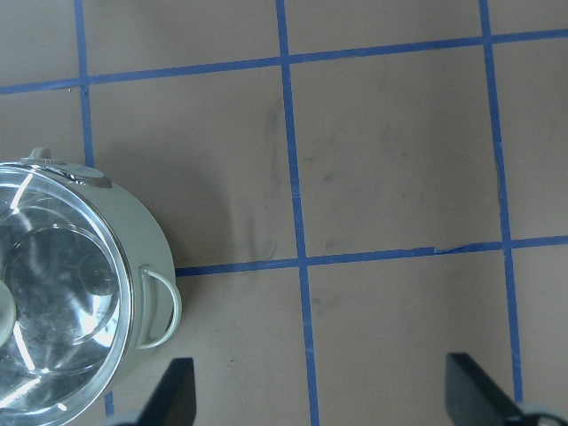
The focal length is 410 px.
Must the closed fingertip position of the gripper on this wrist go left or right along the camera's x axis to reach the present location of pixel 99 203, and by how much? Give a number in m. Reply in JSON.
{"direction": "left", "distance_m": 0.180}

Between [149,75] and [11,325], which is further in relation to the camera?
[149,75]

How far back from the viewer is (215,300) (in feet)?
1.580

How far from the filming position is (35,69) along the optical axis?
1.604 feet

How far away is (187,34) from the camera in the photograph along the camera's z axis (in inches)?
19.01

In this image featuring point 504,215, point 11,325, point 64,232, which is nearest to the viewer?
point 11,325

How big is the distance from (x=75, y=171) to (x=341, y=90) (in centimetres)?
29.6

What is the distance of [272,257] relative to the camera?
1.573 ft

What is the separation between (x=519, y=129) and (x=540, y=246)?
13.6 cm

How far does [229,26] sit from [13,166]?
0.276 metres

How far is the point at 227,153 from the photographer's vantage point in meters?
0.481

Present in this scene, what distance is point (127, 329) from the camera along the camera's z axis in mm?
351

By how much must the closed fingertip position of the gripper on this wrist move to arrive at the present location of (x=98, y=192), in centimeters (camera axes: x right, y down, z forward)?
(-18.8, -7.7, 22.1)

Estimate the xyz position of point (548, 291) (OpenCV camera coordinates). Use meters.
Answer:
(0.297, 0.093, 0.468)

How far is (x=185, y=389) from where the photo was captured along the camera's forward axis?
133mm

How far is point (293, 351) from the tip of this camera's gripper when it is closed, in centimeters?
33.6

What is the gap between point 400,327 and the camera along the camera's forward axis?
47.4cm

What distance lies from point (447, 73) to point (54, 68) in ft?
1.522

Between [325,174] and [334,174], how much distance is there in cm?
1.0

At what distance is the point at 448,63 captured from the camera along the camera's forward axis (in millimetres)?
472

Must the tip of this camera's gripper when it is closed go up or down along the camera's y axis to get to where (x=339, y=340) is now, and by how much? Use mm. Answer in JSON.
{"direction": "down", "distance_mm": 91}

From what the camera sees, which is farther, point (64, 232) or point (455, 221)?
point (455, 221)

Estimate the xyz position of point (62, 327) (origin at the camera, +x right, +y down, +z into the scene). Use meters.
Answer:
(-0.248, 0.128, 0.446)

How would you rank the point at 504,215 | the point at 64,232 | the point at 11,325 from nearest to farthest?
the point at 11,325 → the point at 64,232 → the point at 504,215

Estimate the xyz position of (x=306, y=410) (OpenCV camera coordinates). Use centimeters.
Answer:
(2.0, 23.3, 47.8)

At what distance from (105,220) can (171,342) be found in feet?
0.647
